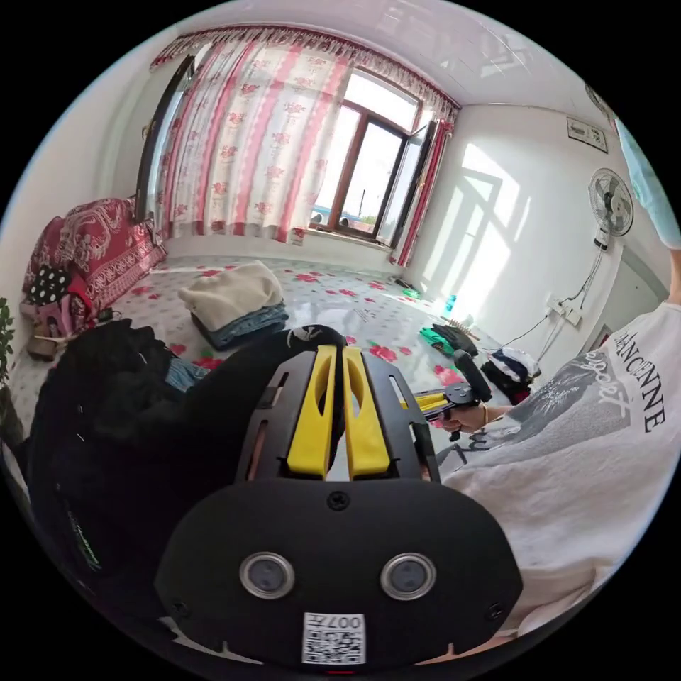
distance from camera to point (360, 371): 0.10 meters
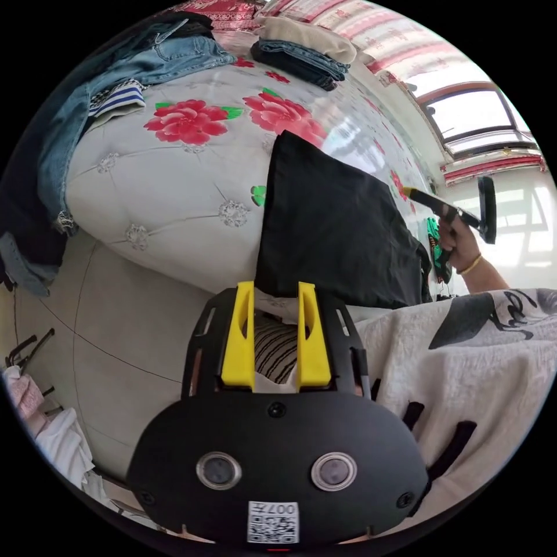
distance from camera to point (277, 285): 0.18 meters
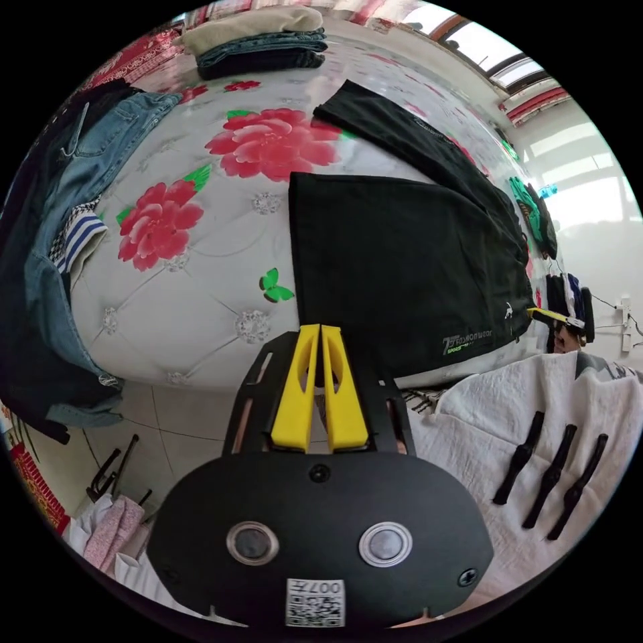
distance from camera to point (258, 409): 0.07 meters
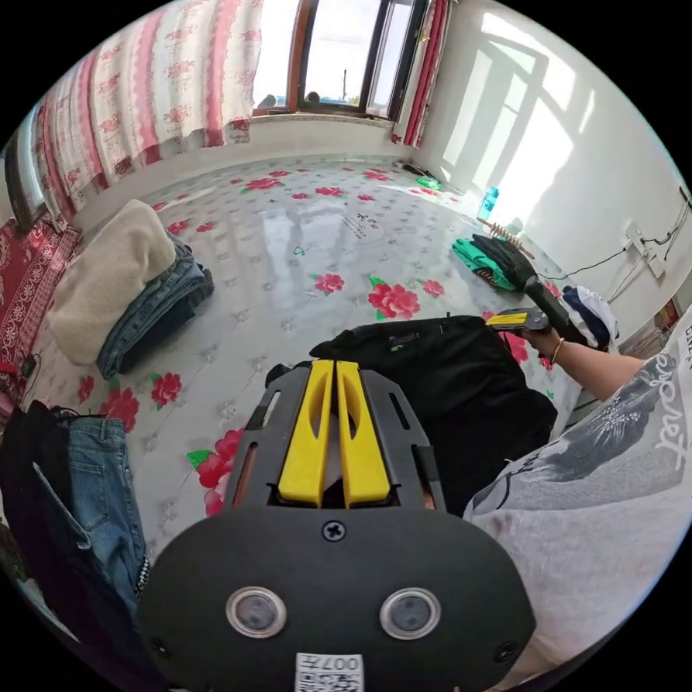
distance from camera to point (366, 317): 0.47 meters
